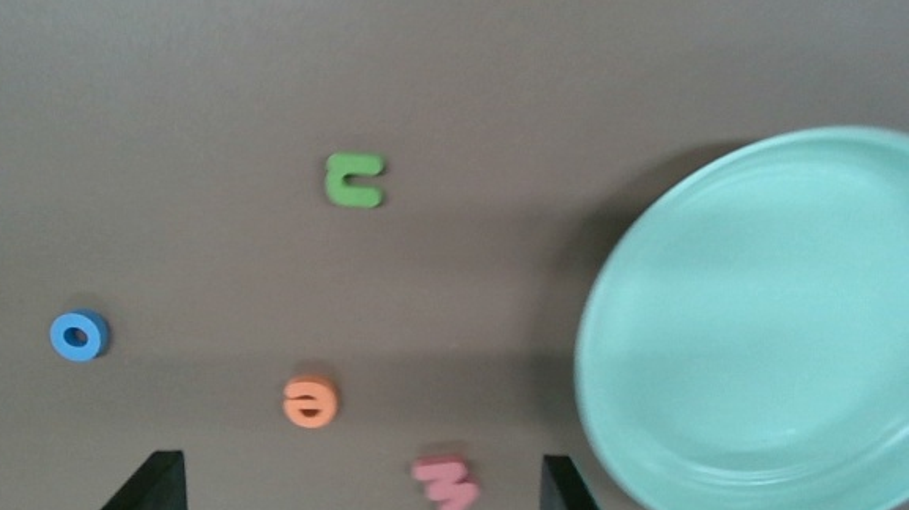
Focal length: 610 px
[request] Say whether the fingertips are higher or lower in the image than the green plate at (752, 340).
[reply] lower
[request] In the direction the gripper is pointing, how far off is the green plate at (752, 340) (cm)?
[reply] 12.8 cm
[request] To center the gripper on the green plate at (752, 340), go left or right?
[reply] right
